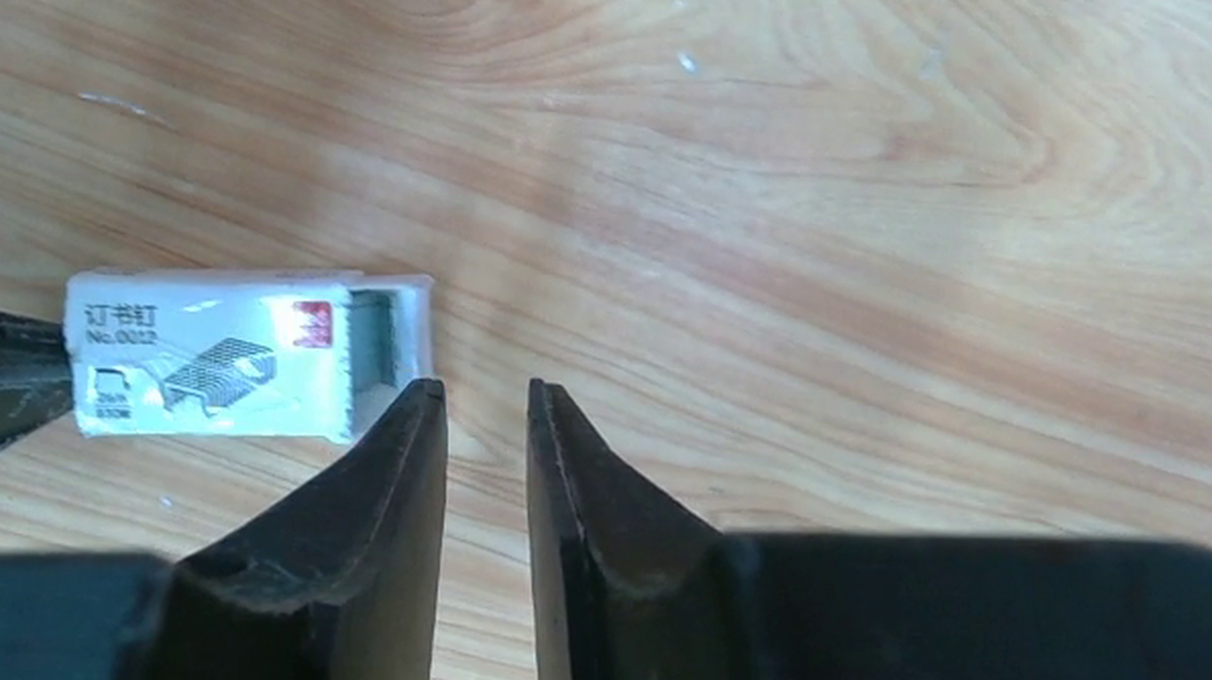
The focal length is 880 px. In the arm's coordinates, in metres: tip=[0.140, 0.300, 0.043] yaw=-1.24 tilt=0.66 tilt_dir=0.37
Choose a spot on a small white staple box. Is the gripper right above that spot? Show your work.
Small white staple box: pixel (233, 353)
Spot straight below the gripper: (464, 356)
Gap right in the picture ≈ -0.041 m
Gap up in the picture ≈ 0.008 m
Picture right, in the arm's axes = (cos(yaw), sin(yaw)) = (cos(-1.24), sin(-1.24)) = (0.325, -0.946)
Picture up, in the arm's axes = (-sin(yaw), cos(yaw)) = (0.946, 0.325)
Move = gap right × picture right + gap up × picture up = -0.041 × (0.325, -0.946) + 0.008 × (0.946, 0.325) = (-0.006, 0.041) m
Goal = tip + move = (0.140, 0.300) + (-0.006, 0.041) = (0.134, 0.341) m
Distance to move = √((-0.006)² + 0.041²) = 0.041 m
Lined up (within 0.02 m)? 0.041 ≥ 0.02, so no
